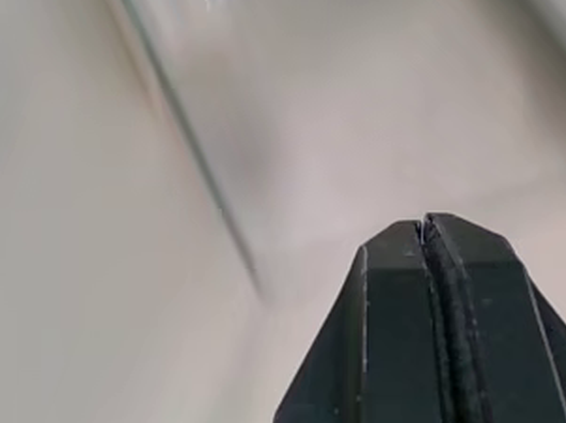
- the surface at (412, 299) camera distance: 0.072 m
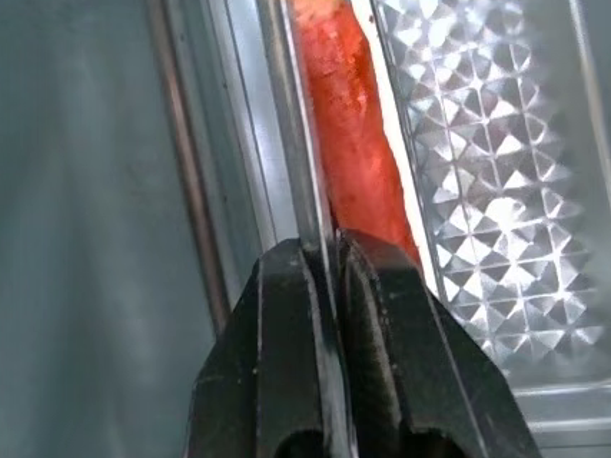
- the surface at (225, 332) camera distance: 0.071 m
